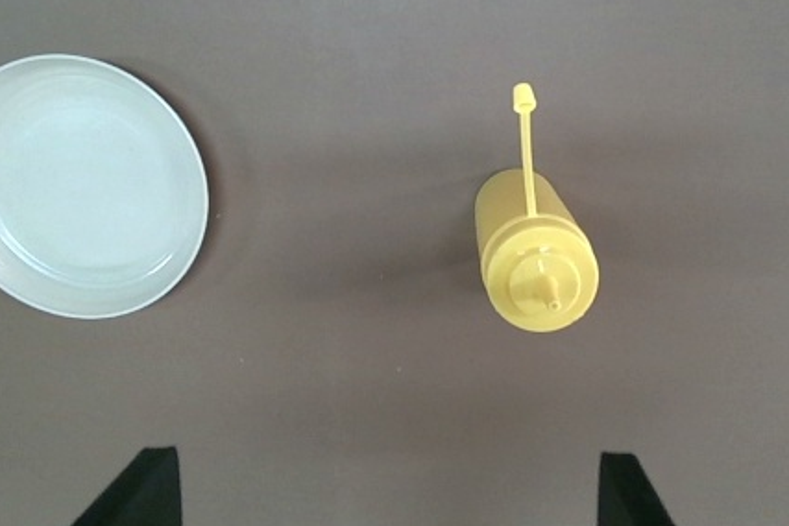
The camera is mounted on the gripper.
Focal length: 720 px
Give the sideways, vertical and forward/back distances from the fingertips to the yellow bottle located at (538,263). [inches] Leave out the unit. Positive means right and up and forward.
(2.5, 0.3, 8.6)
